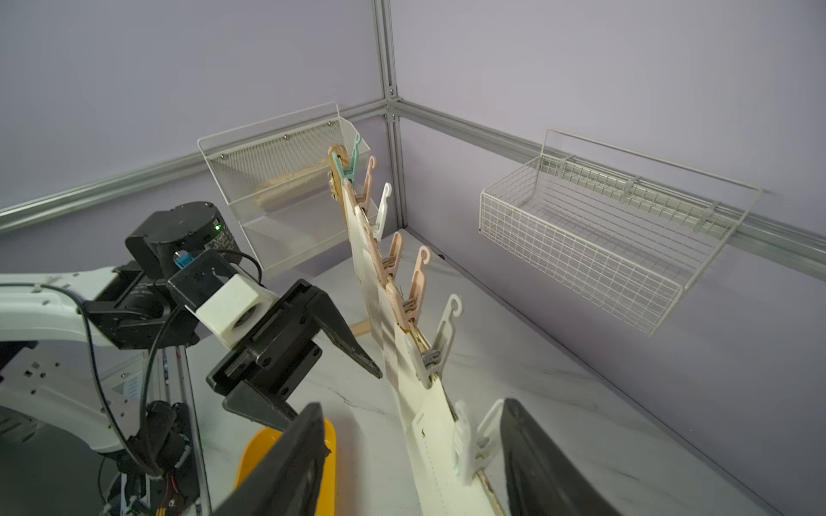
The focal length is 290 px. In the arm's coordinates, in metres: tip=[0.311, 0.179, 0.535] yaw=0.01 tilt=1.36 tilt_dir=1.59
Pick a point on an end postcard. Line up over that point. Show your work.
End postcard: at (436, 429)
Spot straight below the gripper: below the picture
Error right in the picture ≈ 0.013 m
Error up in the picture ≈ 0.045 m
Picture right, in the arm's axes = (cos(yaw), sin(yaw)) = (cos(0.01), sin(0.01)) = (1.000, 0.010)
Picture up, in the arm's axes = (-sin(yaw), cos(yaw)) = (-0.010, 1.000)
Move = error right · picture right + error up · picture up = 0.013 · (1.000, 0.010) + 0.045 · (-0.010, 1.000) = (0.013, 0.045) m
Target = tip + move = (0.311, 0.179) + (0.013, 0.045) = (0.324, 0.224) m
Distance to move = √(0.013² + 0.045²) = 0.047 m
Lined up before the move (within 0.02 m)? 0.047 ≥ 0.02, so no
